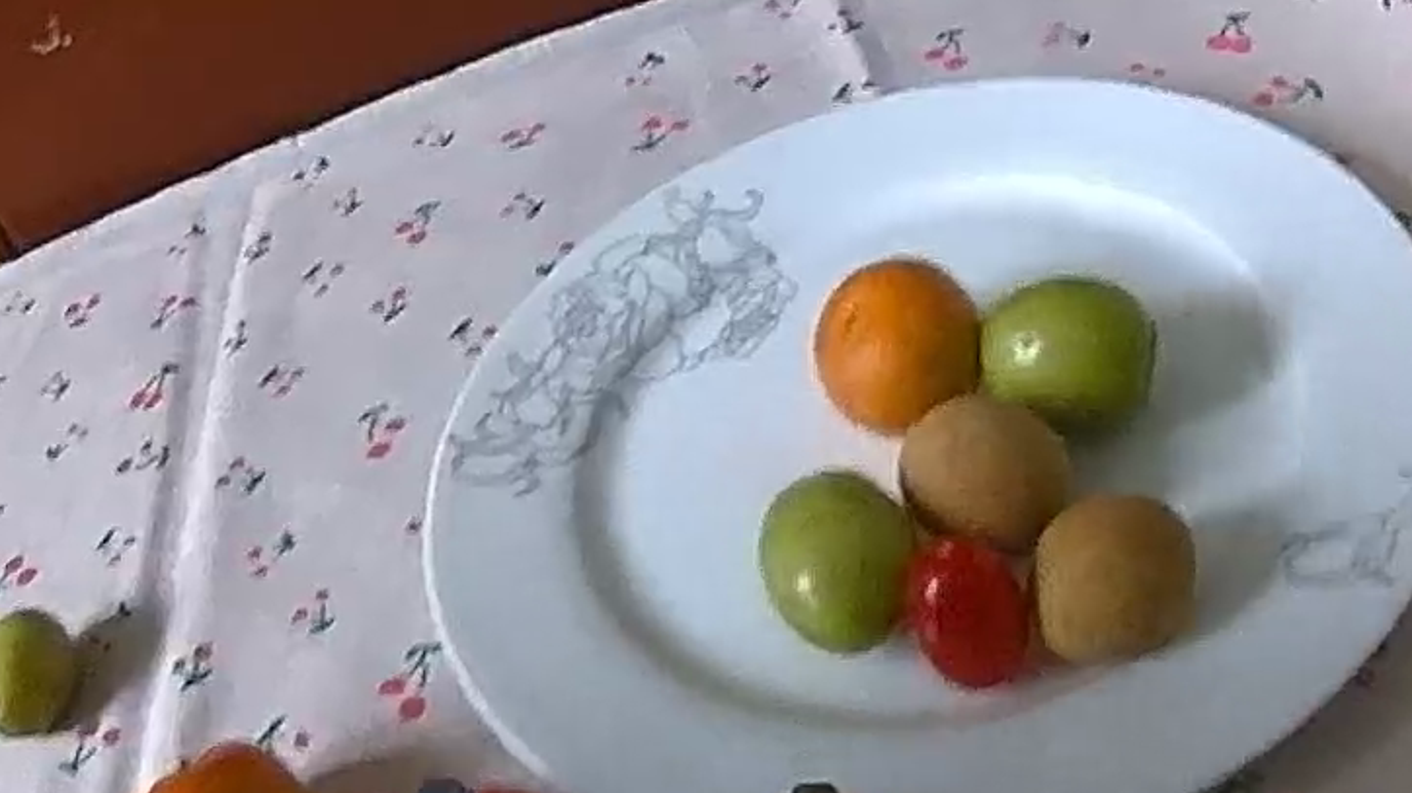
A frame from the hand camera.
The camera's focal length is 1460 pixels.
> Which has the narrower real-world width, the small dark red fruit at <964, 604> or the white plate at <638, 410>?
The small dark red fruit.
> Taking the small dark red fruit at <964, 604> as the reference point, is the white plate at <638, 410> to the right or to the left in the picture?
Left.
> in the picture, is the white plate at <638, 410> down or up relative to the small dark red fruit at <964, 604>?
Up.
